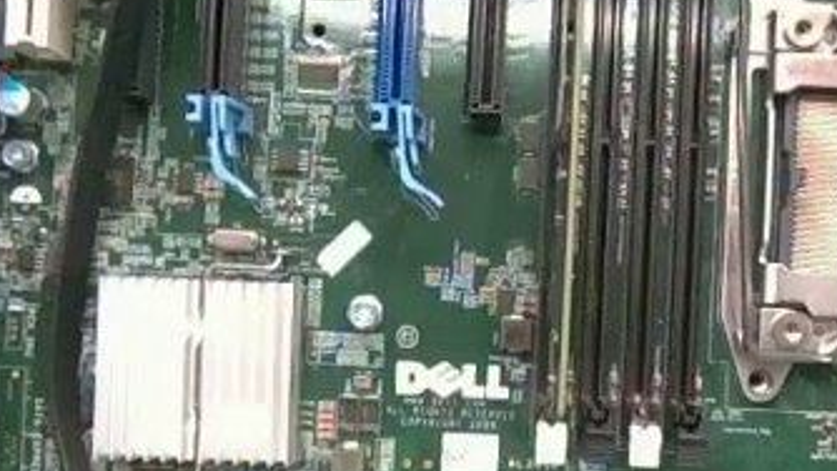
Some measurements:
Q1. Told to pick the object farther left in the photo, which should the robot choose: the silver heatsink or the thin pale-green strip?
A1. the silver heatsink

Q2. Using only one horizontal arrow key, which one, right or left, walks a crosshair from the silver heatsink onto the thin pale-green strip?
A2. right

